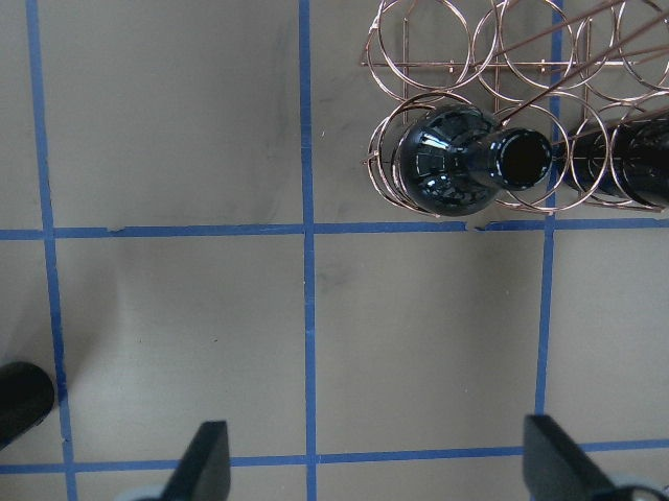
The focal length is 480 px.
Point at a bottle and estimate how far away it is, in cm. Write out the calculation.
Location: (454, 157)
Opposite edges: (445, 106), (488, 203)
Apparent span = sqrt((488 - 445)^2 + (203 - 106)^2) = 106 px
Actual span: about 6.7 cm
Distance from the camera = focal length * actual span / apparent span = 480 * 6.7 / 106 = 30.3 cm
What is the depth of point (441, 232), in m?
0.47
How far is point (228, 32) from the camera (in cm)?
43.8
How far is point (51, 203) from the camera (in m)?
0.45
